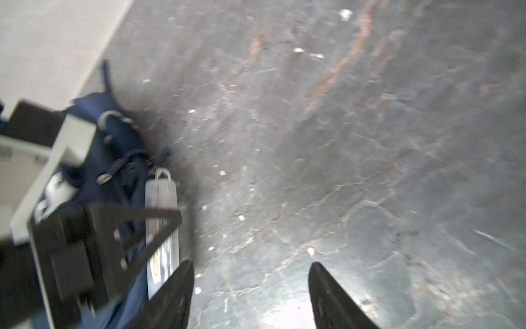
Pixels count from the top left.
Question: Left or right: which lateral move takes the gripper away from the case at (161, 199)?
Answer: right

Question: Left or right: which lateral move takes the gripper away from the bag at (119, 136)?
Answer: right

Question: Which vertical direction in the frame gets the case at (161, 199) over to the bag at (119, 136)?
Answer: up

